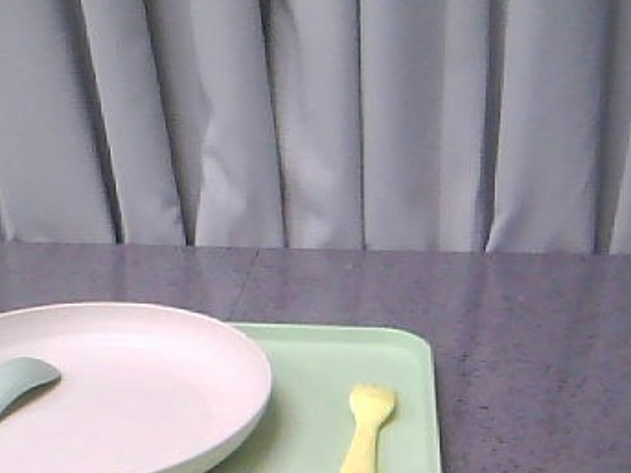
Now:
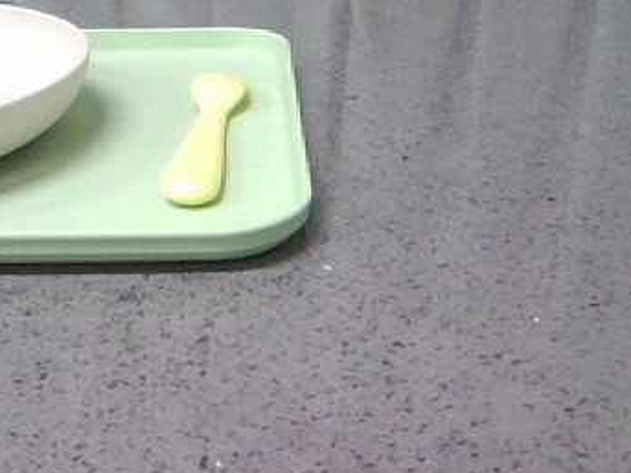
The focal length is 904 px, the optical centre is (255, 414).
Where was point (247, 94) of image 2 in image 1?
[395, 405]
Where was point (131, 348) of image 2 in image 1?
out of view
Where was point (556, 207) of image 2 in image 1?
out of view
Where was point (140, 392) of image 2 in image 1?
out of view
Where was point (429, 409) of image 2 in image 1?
out of view
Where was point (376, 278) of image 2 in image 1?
out of view
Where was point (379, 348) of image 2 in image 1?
out of view
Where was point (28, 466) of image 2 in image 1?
out of view
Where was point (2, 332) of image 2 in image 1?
out of view
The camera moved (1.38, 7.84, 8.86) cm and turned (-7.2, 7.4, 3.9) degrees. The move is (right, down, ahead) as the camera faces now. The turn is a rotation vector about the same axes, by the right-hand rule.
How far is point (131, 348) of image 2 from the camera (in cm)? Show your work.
Same point in image 1: out of view, so can't triangulate
Depth by eye ≈ 26.0 cm
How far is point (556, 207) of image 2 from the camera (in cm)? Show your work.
Same point in image 1: out of view, so can't triangulate
Depth by eye ≈ 33.6 cm
